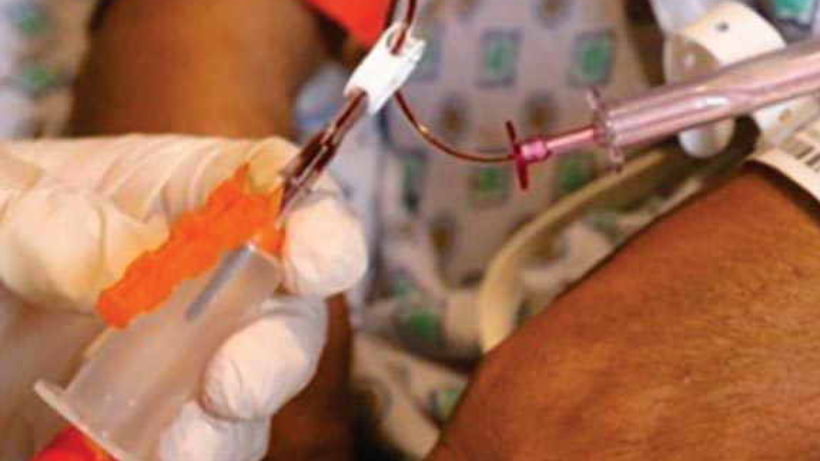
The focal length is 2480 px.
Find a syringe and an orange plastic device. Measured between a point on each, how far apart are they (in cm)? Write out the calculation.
Syringe: pixel (810, 70), depth ≈ 49.9 cm
Orange plastic device: pixel (194, 247), depth ≈ 45.4 cm
Gap across the image ≈ 12.3 cm
Depth gap = 49.9 - 45.4 = 4.5 cm
Straight-line distance = √(gap across the image² + depth gap²) = √(12.3² + 4.5²) = 13.1 cm
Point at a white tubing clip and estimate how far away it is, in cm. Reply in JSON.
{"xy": [385, 66], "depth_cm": 45.2}
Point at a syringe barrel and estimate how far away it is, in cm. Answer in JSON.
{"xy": [164, 358], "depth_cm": 47.6}
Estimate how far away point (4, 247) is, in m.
0.47
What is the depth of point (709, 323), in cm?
48.7
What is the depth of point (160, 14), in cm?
59.6
